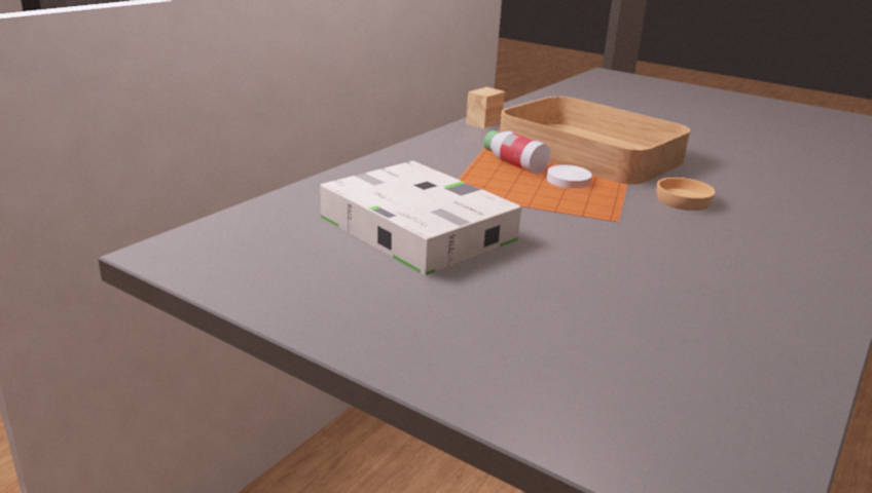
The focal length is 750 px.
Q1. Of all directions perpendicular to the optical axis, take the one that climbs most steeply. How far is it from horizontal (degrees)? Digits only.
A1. 64

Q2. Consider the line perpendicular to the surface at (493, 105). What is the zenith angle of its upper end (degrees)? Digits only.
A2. 90

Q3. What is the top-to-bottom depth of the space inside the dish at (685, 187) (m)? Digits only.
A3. 0.014

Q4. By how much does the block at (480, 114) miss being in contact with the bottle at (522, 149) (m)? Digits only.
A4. 0.128

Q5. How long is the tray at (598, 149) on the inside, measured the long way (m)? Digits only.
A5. 0.241

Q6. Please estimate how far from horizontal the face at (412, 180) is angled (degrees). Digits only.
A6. 0

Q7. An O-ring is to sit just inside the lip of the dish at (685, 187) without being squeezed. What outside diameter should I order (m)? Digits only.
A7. 0.068

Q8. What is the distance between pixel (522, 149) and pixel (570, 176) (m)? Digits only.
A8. 0.075

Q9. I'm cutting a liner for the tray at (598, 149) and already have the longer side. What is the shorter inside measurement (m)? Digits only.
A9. 0.169

